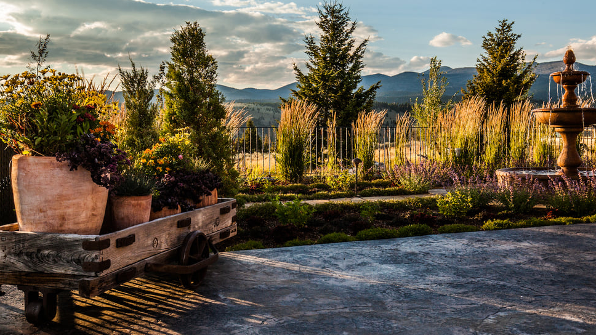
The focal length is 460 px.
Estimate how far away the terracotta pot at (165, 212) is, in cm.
325.6
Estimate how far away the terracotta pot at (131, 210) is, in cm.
291.2
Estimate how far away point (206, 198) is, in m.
3.80
